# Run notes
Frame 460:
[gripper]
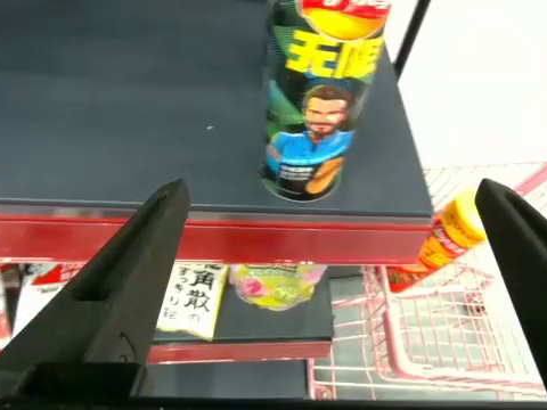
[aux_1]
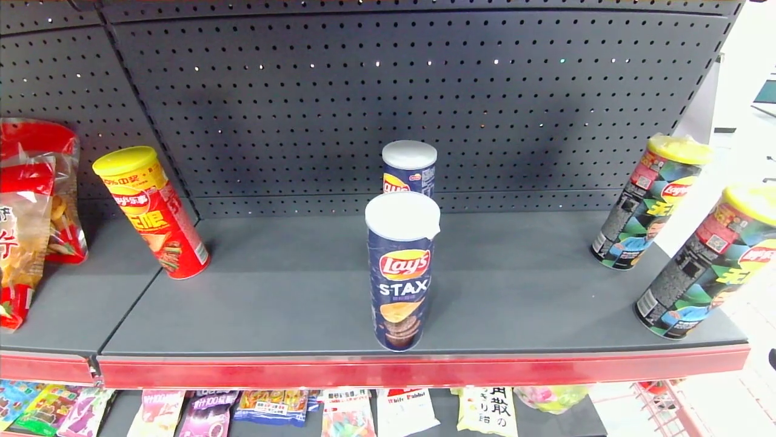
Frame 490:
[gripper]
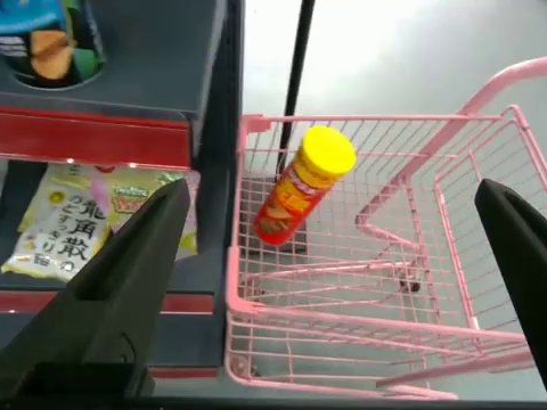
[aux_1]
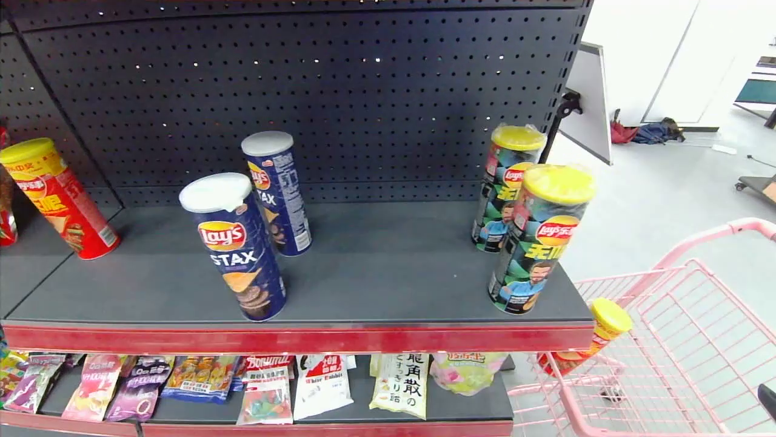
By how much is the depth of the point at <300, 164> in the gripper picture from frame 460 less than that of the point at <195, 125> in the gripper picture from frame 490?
4.3 centimeters
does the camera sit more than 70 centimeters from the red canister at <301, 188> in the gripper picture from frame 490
No
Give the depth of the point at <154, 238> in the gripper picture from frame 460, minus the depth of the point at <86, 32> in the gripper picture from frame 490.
-15.9 centimeters
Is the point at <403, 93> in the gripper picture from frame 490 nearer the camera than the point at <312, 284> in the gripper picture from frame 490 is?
No
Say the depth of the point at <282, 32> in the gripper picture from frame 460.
17.5 centimeters
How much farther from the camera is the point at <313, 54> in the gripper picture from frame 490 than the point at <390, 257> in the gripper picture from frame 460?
161.1 centimeters
